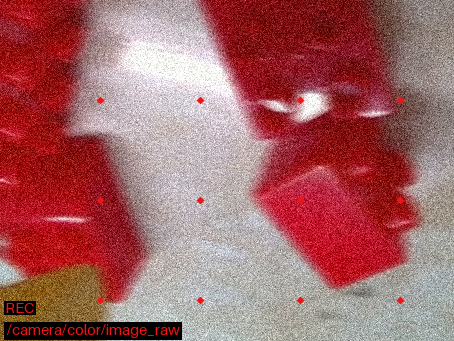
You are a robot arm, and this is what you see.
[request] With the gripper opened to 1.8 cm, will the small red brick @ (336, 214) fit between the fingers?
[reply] no
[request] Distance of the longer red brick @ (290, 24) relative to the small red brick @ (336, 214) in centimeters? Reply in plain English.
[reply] distance from the small red brick @ (336, 214) to the longer red brick @ (290, 24) is roughly 4.1 cm
